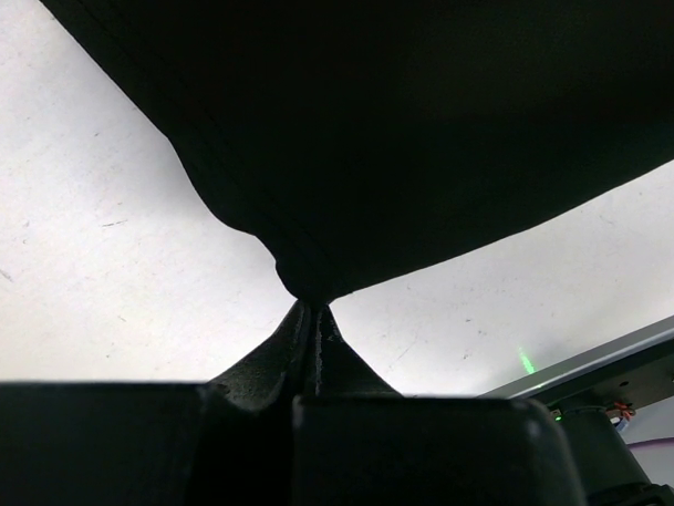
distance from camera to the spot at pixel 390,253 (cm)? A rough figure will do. I'd estimate 19 centimeters.
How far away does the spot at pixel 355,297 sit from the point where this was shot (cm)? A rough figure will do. 22 centimeters.
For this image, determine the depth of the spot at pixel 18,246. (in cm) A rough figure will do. The depth is 17 centimeters.
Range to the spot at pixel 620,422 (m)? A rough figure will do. Approximately 0.37 meters.
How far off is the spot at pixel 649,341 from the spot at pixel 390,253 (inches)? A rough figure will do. Around 8 inches, point to point.
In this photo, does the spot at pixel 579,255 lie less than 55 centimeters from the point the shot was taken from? Yes.
